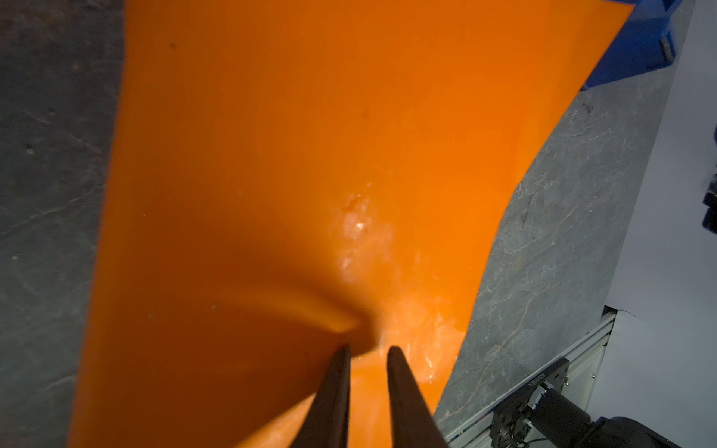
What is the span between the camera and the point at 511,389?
1.194 feet

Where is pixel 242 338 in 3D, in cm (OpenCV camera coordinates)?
(-3.5, 3.2, 7.3)

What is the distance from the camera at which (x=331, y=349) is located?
0.293 feet

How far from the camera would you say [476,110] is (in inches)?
3.33

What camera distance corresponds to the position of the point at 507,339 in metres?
0.321

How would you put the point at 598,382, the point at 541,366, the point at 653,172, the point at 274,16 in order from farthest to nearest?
1. the point at 598,382
2. the point at 653,172
3. the point at 541,366
4. the point at 274,16

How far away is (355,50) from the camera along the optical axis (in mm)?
62

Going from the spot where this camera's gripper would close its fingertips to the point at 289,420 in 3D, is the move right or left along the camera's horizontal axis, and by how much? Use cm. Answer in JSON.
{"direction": "left", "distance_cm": 2.4}

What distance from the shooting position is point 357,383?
9.9 cm

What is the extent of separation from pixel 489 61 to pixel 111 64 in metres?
0.141

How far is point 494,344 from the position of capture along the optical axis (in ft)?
1.011

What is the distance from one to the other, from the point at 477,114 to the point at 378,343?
86mm

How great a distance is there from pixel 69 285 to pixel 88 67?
84 mm

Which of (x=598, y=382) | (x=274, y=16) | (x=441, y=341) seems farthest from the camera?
(x=598, y=382)

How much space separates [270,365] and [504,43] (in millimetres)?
120

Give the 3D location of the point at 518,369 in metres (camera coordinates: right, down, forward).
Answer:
(0.222, 0.199, 0.361)

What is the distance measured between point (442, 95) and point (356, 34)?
0.031 m

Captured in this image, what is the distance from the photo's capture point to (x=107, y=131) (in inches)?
4.06

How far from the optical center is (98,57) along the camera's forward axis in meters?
0.097

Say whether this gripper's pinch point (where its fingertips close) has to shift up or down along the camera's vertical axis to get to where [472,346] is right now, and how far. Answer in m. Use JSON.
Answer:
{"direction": "down", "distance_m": 0.081}

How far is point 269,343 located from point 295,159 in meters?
0.052

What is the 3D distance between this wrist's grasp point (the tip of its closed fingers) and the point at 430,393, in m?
0.050

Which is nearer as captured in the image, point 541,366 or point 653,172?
point 541,366

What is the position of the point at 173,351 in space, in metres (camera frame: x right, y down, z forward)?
(-0.049, 0.032, 0.065)

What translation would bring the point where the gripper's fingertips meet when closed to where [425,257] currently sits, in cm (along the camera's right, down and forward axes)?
(2.5, -3.7, 0.5)

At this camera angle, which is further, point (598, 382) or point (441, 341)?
point (598, 382)

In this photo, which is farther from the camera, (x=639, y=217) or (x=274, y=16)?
(x=639, y=217)
